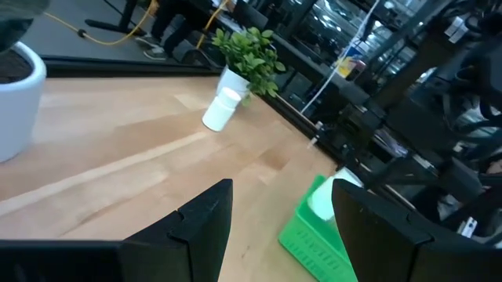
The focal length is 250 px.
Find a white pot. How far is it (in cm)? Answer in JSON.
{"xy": [20, 92], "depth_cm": 18.4}
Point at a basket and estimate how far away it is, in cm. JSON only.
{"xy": [309, 236], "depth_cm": 30.8}
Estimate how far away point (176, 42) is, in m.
2.43
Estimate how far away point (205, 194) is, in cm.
8.8
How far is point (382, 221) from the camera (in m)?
0.07
